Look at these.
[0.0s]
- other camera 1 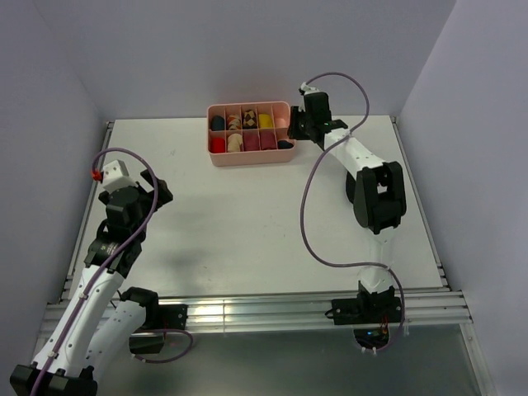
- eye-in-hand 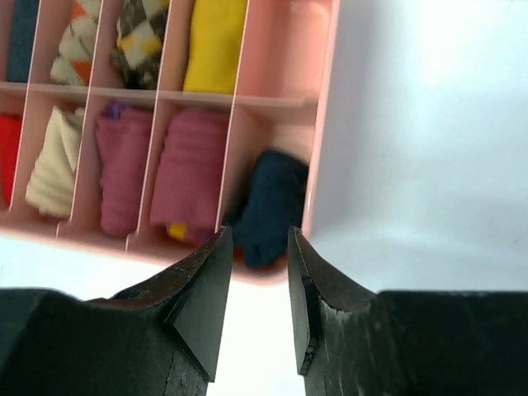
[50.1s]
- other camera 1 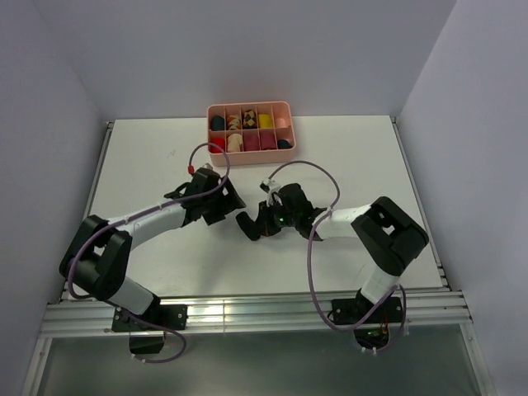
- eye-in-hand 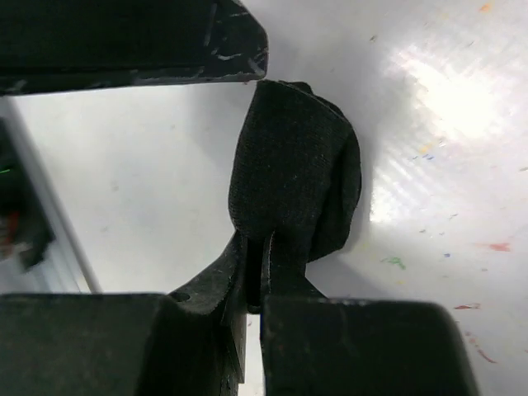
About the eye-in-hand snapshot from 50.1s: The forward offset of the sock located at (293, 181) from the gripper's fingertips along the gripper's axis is 0.010m.
